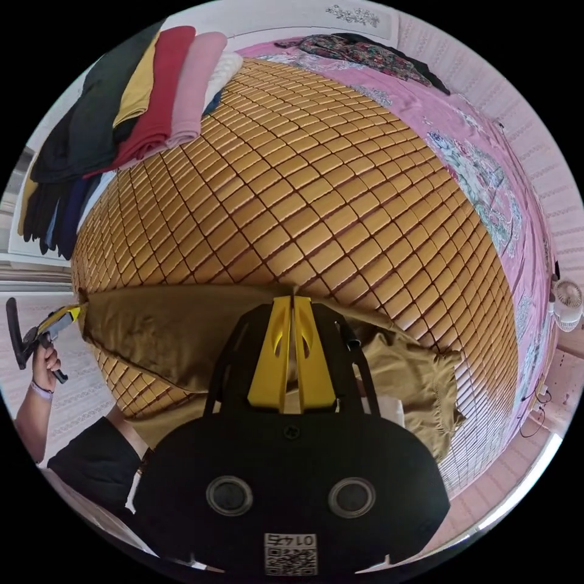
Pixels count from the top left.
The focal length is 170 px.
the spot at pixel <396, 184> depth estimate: 6.3 inches
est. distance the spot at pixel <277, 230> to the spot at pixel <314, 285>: 2.7 inches
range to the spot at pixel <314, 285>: 6.6 inches
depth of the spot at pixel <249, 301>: 6.6 inches
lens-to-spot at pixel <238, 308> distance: 6.7 inches
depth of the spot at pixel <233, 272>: 6.6 inches
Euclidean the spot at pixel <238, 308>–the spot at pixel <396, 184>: 9.5 inches
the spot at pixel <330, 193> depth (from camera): 6.4 inches
